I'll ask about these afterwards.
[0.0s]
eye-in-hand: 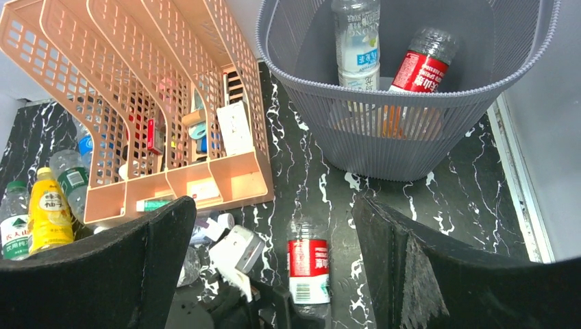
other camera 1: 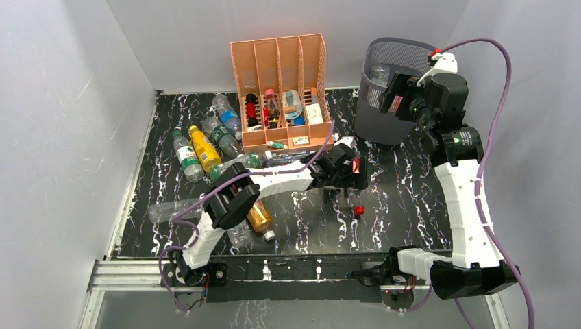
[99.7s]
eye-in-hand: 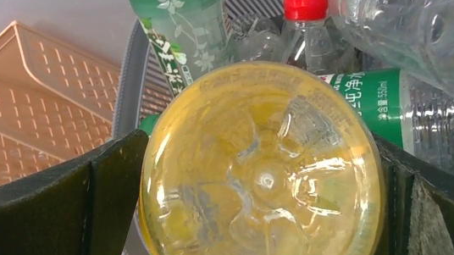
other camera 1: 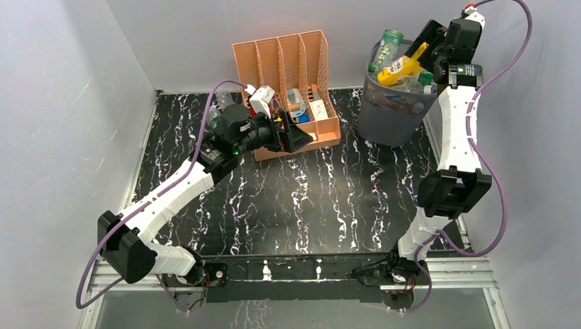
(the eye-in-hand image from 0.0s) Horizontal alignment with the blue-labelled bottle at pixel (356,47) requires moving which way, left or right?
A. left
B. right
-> B
